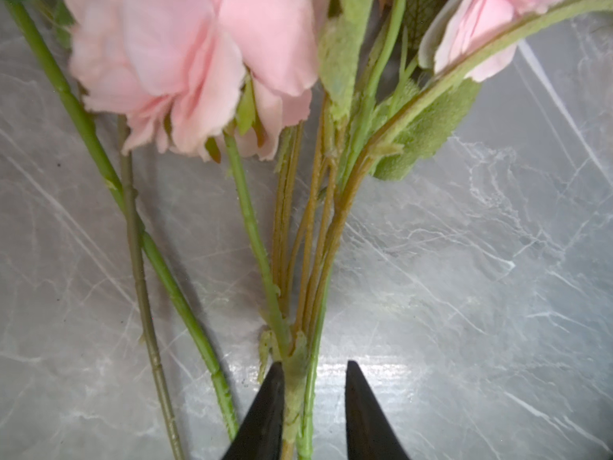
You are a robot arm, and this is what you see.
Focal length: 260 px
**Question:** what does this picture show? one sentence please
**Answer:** a close view of pink flowers and their stems lying on a grey marbled surface, with two dark gripper fingers at the bottom.

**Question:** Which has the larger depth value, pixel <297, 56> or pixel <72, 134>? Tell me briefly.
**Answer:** pixel <72, 134>

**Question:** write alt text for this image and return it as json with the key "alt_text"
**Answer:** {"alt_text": "pink flowers with green and brown stems on a grey marbled surface, with dark gripper tips at the bottom edge"}

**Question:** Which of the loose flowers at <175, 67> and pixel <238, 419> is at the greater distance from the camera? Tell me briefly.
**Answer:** Pixel <238, 419> is farther.

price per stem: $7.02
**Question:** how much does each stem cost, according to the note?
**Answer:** $7.02 per stem

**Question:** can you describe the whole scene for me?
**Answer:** pink flowers with green and brownish stems and a few leaves lie across a grey surface with white marble-like veins. the blooms are near the top, and the stems run down toward the bottom. two dark gripper fingertips poke in at the bottom edge, on either side of some of the stems.

